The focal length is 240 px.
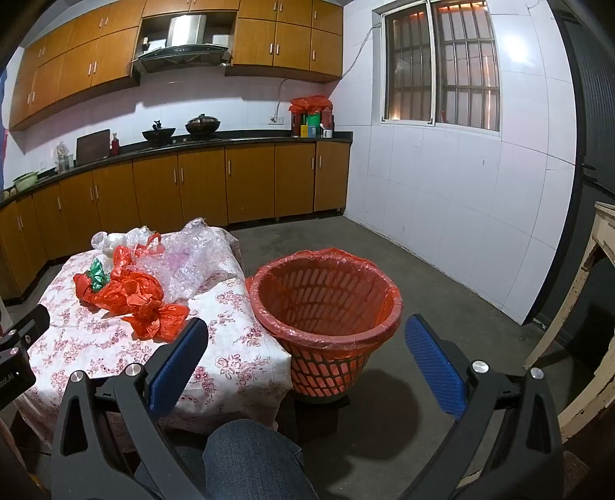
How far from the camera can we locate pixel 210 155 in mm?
1620

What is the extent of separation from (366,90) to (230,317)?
217.5 centimetres

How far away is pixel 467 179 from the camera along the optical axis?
1168mm

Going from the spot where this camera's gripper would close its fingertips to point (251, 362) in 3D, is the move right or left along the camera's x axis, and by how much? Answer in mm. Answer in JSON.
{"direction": "left", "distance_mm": 75}

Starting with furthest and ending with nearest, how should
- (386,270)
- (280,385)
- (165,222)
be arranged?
(165,222), (386,270), (280,385)

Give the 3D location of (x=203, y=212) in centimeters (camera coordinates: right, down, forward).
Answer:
(-84.5, -30.9, 178.6)

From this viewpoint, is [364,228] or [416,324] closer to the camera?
[416,324]

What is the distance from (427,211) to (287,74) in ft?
6.078

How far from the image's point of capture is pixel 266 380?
27.6cm

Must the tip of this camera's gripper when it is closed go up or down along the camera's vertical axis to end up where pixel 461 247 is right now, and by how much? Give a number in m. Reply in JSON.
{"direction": "up", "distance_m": 0.054}

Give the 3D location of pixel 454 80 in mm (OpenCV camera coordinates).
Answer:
(1082, -1247, 1151)

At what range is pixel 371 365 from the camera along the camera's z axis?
795 millimetres

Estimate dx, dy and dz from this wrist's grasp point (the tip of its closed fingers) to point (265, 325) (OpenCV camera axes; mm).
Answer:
(-66, 79, 219)

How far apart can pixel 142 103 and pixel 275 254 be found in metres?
1.973

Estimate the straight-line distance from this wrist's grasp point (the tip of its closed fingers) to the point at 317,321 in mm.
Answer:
492

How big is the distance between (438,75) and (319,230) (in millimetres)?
1656

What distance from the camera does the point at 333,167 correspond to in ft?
7.025

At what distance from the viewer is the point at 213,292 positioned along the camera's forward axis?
412mm

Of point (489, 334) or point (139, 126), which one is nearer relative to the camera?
point (489, 334)

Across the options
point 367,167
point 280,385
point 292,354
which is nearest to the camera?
point 280,385

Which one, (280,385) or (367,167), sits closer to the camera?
(280,385)

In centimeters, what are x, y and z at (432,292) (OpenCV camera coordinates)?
(74.0, 24.9, 125.9)

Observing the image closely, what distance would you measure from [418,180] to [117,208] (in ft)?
7.563

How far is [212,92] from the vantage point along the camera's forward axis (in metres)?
1.808

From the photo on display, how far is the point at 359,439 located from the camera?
530 mm

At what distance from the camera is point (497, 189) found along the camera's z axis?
0.995 meters

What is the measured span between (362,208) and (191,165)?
1548mm
